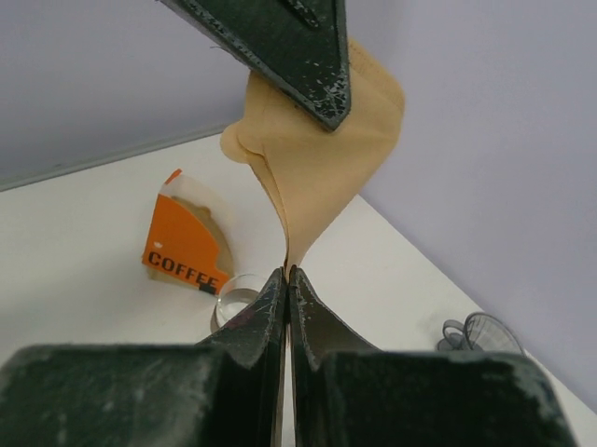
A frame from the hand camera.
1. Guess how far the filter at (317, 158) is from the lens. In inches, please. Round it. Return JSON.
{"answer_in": 6}
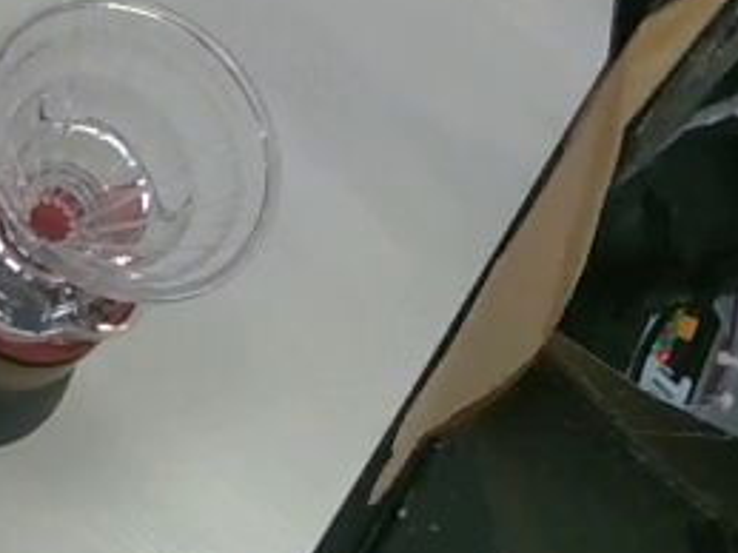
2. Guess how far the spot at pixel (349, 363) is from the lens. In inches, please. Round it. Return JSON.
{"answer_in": 24}
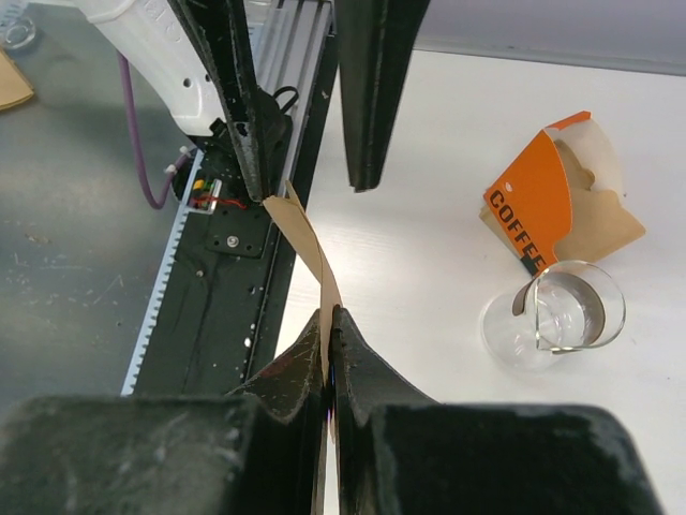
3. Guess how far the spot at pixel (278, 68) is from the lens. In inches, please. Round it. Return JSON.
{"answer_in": 23}
